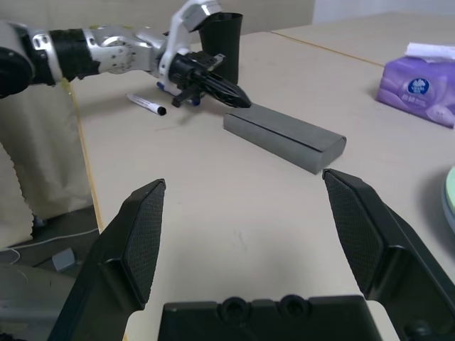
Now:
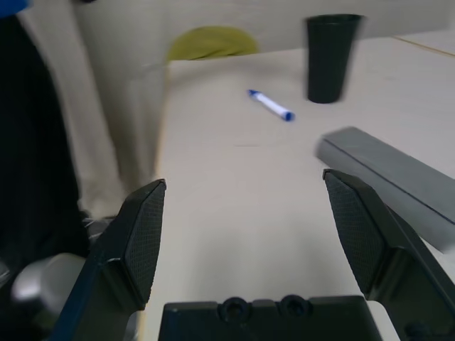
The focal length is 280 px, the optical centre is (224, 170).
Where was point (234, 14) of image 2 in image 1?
[127, 13]
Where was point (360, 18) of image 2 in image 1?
[240, 15]
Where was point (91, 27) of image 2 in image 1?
out of view
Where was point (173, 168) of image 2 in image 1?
[101, 157]
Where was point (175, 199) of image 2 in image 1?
[111, 181]
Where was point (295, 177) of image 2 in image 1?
[211, 146]
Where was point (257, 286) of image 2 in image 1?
[197, 227]
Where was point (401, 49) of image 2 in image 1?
[277, 41]
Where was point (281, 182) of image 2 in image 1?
[200, 152]
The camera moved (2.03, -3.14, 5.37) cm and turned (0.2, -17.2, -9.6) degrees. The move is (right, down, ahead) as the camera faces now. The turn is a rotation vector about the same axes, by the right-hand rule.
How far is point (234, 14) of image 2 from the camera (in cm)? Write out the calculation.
Match in image 1: (127, 13)
Lens distortion: small
Corrected for the turn = (127, 13) rotated by (-0.2, 17.2, 9.6) degrees = (240, 14)
Shift in x = 240 - 234 = 6 px, too small to triangulate
Depth ≈ 101.4 cm
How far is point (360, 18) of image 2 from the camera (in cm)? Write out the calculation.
Match in image 1: (240, 15)
Lens distortion: small
Corrected for the turn = (240, 15) rotated by (-0.2, 17.2, 9.6) degrees = (357, 16)
Shift in x = 357 - 360 = -3 px, too small to triangulate
Depth ≈ 39.9 cm
